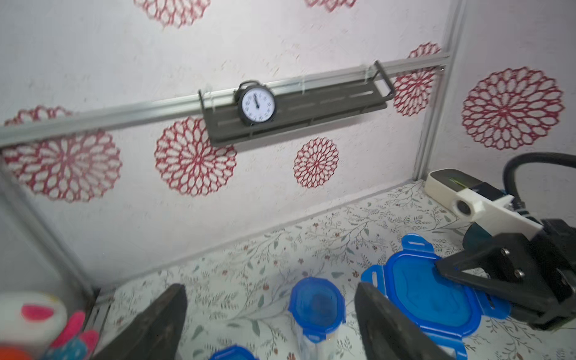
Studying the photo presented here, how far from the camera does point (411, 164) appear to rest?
854mm

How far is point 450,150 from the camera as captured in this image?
79.7cm

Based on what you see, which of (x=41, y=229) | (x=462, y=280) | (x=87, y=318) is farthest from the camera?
(x=87, y=318)

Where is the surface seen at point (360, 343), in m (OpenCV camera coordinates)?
(0.137, 0.293, 0.409)

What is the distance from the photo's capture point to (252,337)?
42.9 cm

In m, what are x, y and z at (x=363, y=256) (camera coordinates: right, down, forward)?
(0.200, 0.194, 0.573)

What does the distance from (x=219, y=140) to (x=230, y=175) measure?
16.3cm

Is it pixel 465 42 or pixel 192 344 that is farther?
pixel 465 42

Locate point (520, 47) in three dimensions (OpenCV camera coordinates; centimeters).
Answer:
(60.6, -32.4, 57.7)

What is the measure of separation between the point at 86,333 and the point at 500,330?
0.813 m

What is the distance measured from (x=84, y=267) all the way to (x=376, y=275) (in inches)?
28.27

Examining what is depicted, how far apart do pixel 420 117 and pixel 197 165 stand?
773 mm

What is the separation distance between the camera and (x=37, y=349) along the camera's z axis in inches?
11.93

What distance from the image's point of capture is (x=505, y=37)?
593 mm

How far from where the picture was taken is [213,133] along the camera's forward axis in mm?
418

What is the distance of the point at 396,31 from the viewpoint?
23.20 inches

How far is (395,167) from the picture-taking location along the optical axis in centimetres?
82.6

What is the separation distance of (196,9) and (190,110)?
0.187 m

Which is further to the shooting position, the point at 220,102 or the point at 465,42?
the point at 465,42

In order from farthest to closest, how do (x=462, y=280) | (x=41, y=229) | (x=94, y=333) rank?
(x=41, y=229), (x=94, y=333), (x=462, y=280)

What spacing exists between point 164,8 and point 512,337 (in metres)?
0.868

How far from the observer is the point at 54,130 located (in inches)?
14.64

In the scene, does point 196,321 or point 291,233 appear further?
point 291,233
